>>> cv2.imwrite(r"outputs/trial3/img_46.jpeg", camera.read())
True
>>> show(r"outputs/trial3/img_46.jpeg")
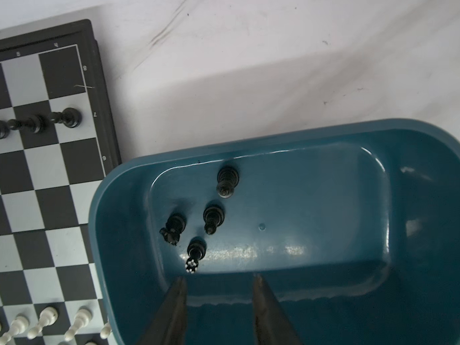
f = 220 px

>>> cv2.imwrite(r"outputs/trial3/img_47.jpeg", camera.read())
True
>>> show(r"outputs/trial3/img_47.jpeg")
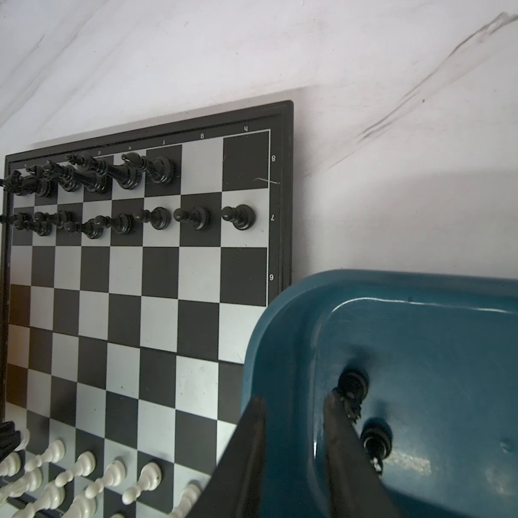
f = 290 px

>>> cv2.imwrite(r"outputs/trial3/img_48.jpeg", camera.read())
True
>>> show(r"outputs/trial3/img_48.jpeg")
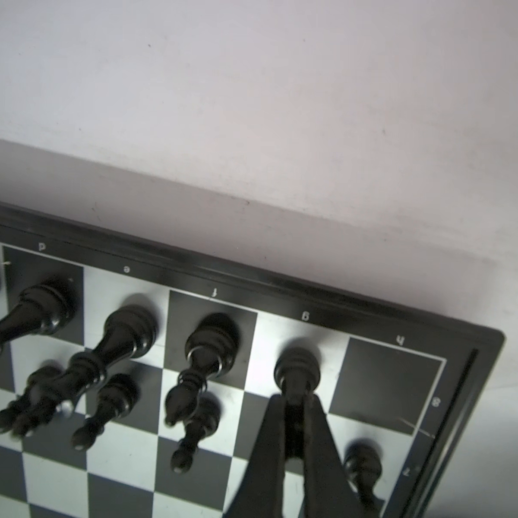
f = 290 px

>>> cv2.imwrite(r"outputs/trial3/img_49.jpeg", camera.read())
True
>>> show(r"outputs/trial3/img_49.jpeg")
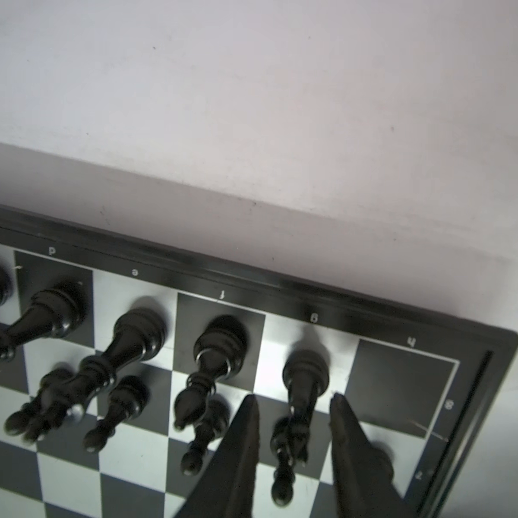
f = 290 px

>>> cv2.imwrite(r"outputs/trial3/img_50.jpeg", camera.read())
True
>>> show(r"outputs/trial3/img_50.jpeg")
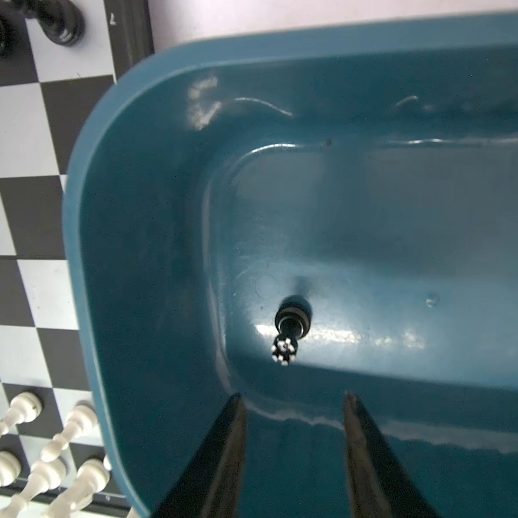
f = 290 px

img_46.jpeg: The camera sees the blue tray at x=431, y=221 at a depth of 0.16 meters.
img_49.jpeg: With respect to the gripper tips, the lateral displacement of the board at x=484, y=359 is 0.07 meters to the right.
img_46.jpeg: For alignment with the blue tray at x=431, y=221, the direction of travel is right.
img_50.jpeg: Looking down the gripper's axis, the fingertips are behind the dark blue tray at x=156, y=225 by 0.04 meters.
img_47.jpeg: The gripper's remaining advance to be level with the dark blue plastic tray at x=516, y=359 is 0.05 meters.
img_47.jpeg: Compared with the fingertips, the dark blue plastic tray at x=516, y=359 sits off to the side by 0.12 meters to the right.
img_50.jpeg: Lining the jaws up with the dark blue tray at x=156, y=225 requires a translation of 0.05 meters to the left and 0.04 meters up.
